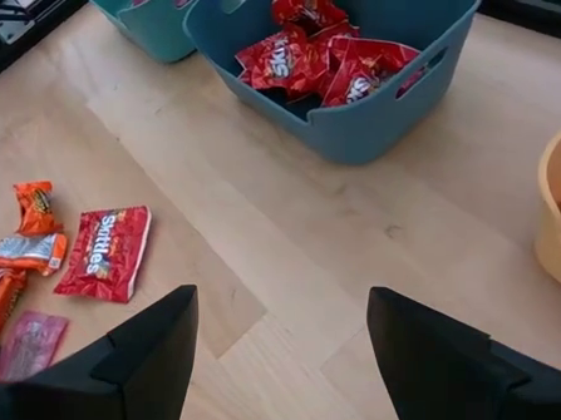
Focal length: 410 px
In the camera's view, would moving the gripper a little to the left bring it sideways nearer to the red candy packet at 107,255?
yes
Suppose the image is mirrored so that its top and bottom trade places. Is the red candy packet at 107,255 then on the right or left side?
left
